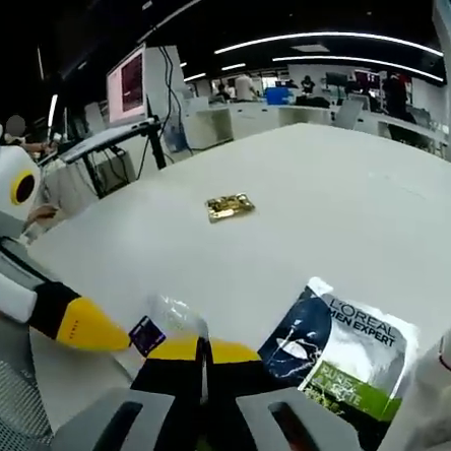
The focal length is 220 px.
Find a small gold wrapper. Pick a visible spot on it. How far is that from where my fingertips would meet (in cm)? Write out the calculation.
Where the fingertips would meet: at (223, 331), depth ≈ 12.8 cm
Small gold wrapper: at (224, 207), depth ≈ 30.1 cm
Ahead = object depth - fingertip depth = 30.1 - 12.8 = 17.3 cm
Right of the fingertips ≈ 1.6 cm
Down from the fingertips ≈ -10.7 cm
Total distance = √(ahead² + right² + down²) = √(17.3² + 1.6² + (-10.7)²) = 20.4 cm
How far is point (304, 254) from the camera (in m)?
0.200
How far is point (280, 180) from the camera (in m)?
0.349
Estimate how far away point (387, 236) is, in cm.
18.9
